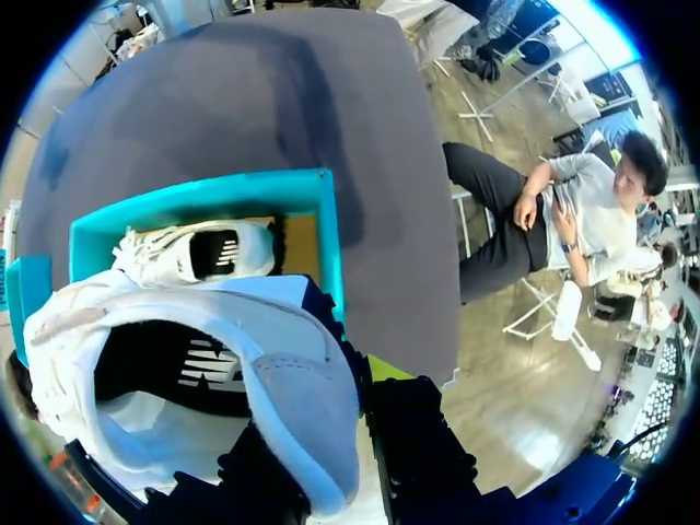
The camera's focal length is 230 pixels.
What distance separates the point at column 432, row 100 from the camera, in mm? About 1245 millimeters.
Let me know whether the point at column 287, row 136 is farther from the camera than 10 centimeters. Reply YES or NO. YES.
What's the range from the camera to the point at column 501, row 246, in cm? About 68 centimeters.
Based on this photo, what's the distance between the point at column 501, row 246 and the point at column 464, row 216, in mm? About 620 millimeters.
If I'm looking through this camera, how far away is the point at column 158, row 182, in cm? About 28 centimeters.
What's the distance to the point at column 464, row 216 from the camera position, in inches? About 48 inches.
